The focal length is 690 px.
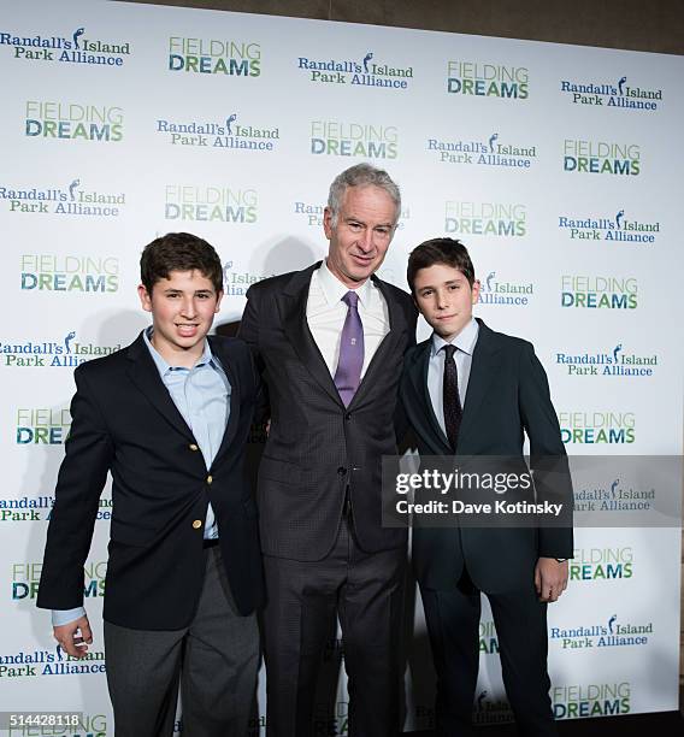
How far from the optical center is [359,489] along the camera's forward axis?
198 centimetres

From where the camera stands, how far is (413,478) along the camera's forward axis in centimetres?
215

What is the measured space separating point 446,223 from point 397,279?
306 millimetres

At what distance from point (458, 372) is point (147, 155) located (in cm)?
143

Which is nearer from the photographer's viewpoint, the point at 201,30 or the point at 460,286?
the point at 460,286

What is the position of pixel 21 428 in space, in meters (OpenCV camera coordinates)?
(-1.16, 0.22, 2.50)

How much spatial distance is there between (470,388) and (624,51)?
187cm

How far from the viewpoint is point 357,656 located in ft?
6.70

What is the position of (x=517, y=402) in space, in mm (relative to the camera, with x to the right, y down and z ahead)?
(521, 102, 2055)

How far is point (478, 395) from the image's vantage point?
201cm

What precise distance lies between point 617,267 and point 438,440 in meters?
1.37

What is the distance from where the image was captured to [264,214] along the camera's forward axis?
2.62m

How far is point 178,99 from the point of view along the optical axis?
102 inches

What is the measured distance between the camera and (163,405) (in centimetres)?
173

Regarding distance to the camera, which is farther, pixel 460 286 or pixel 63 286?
pixel 63 286

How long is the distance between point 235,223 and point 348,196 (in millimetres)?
735

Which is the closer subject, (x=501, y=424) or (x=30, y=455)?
(x=501, y=424)

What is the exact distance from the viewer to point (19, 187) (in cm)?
250

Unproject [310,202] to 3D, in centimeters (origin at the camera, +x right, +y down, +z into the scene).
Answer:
(-12, -64, 265)

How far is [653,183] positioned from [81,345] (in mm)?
2429

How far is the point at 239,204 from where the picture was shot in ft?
8.55
